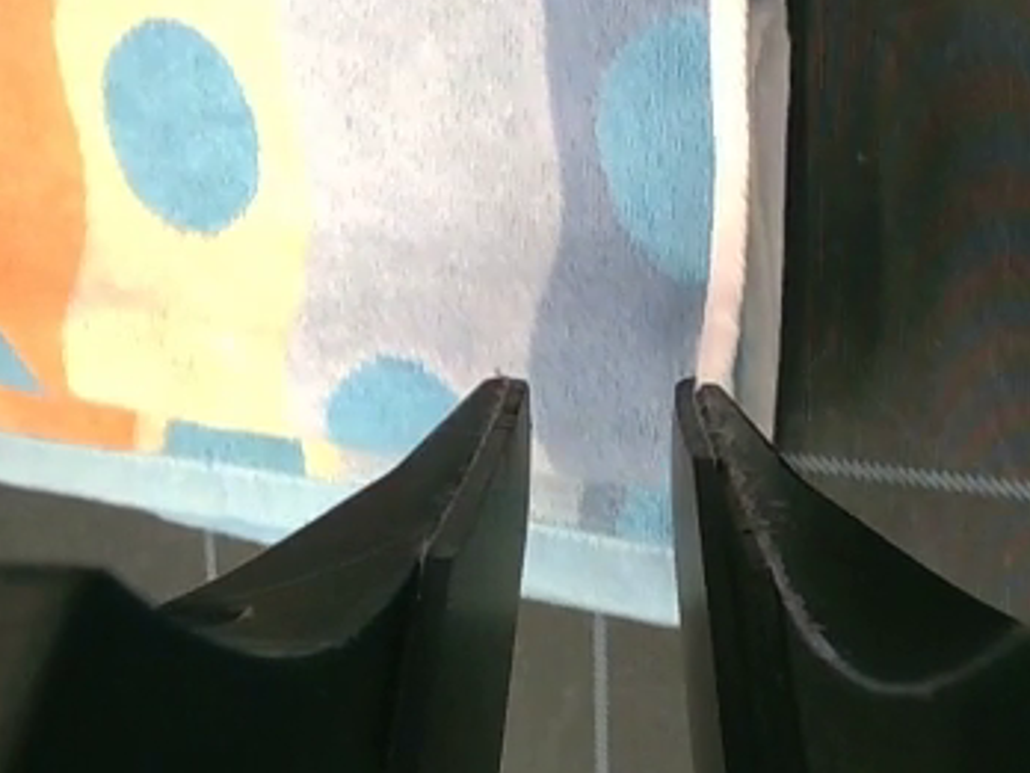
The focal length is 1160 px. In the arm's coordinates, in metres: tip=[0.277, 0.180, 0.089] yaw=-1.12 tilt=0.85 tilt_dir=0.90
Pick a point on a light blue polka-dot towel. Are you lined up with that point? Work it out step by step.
Light blue polka-dot towel: pixel (531, 39)
Going straight down, the gripper lands at: (748, 344)
Offset right in the image ≈ -0.038 m
Offset up in the image ≈ 0.052 m
Image right, in the arm's axes = (cos(yaw), sin(yaw)) = (cos(-1.12), sin(-1.12)) = (0.436, -0.900)
Image up, in the arm's axes = (-sin(yaw), cos(yaw)) = (0.900, 0.436)
Move = offset right × image right + offset up × image up = -0.038 × (0.436, -0.900) + 0.052 × (0.900, 0.436) = (0.030, 0.057) m
Goal = tip + move = (0.277, 0.180) + (0.030, 0.057) = (0.307, 0.237) m
Distance to move = √(0.030² + 0.057²) = 0.064 m
Lined up (within 0.02 m)? 0.064 ≥ 0.02, so no
